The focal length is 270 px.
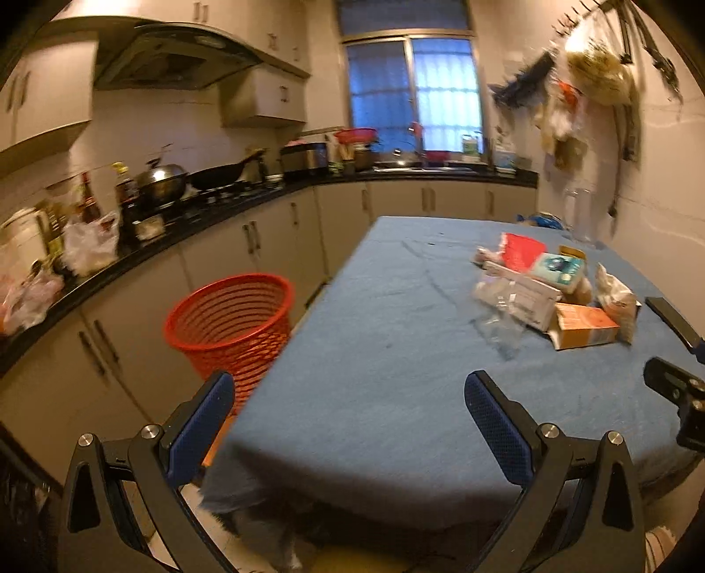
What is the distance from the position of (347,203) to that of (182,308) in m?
1.456

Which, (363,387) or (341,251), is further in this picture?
(341,251)

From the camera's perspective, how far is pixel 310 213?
1.669 m

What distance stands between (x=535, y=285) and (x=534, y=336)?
5.8cm

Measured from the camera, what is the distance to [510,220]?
1.429m

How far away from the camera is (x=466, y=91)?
1619mm

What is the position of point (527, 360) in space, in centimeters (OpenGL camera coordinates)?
(17.9, -6.8, -22.7)

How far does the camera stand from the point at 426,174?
1475 mm

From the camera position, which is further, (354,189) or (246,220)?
(354,189)

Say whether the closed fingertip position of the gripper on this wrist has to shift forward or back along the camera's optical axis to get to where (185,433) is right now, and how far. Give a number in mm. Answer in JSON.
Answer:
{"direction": "back", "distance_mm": 66}

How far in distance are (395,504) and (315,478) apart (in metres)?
0.059

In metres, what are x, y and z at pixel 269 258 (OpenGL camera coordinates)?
(-0.399, 0.173, -1.272)

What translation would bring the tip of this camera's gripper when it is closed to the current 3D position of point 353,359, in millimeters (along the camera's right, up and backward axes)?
(3, -30, -129)

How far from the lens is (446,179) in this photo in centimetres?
144.6

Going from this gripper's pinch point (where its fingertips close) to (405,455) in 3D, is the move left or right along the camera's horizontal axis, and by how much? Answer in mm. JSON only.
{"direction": "right", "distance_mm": 38}

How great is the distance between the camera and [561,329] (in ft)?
0.735

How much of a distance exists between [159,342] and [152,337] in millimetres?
34

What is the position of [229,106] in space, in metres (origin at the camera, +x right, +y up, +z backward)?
(-0.794, 1.228, -1.323)

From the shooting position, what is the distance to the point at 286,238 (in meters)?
1.414

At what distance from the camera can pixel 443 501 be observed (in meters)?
0.132

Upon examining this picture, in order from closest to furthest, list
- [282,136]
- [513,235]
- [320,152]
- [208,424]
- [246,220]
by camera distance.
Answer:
[208,424] → [513,235] → [246,220] → [320,152] → [282,136]

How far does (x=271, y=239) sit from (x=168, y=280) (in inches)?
24.79

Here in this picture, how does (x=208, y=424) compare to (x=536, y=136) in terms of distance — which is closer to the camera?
(x=208, y=424)

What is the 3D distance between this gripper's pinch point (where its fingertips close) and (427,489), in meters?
0.106

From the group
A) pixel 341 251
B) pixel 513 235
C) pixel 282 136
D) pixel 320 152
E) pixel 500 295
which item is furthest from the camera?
pixel 282 136

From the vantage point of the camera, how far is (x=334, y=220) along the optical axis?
1773 mm

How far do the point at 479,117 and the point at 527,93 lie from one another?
71.8 cm
